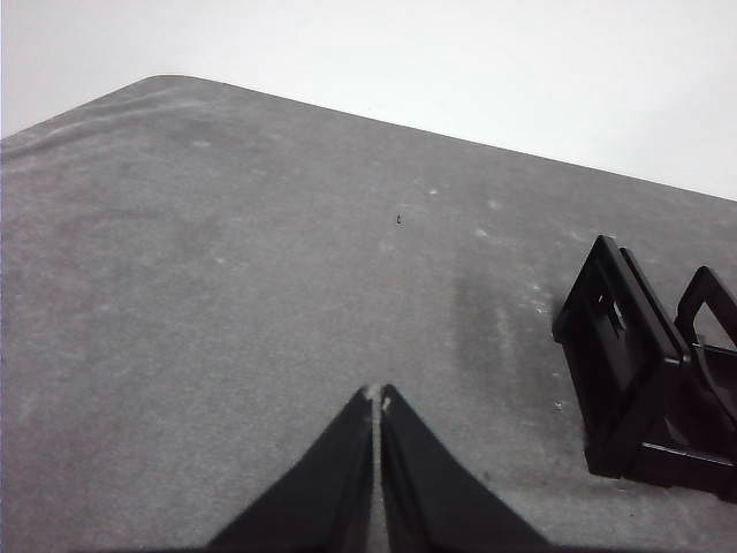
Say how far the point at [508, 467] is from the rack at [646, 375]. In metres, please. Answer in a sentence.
Taking depth into account, the point at [508, 467] and the rack at [646, 375] are 0.079 m apart.
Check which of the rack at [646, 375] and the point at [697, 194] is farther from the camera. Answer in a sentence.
Ranking the rack at [646, 375] and the point at [697, 194] by depth, the farther comes out as the point at [697, 194].
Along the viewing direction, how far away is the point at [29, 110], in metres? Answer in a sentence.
The point at [29, 110] is at a depth of 0.753 m.
